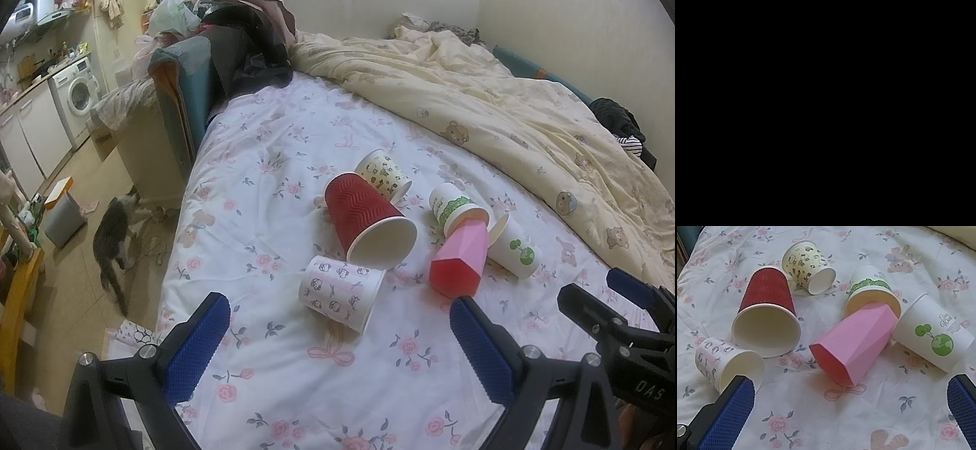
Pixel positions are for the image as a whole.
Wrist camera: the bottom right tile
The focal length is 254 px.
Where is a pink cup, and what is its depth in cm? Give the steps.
Location: (850, 345)
Endpoints: (841, 320), (873, 361)
Size in pixels = sqrt((873 - 841)^2 + (361 - 320)^2) = 52 px
Real size ≈ 5.8 cm
Distance from the camera = focal length * real size / size in pixels = 254 * 5.8 / 52 = 28.3 cm
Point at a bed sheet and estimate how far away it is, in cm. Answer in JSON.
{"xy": [820, 446], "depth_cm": 23.8}
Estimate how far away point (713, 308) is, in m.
0.396
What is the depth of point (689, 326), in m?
0.367
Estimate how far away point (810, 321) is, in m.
0.363
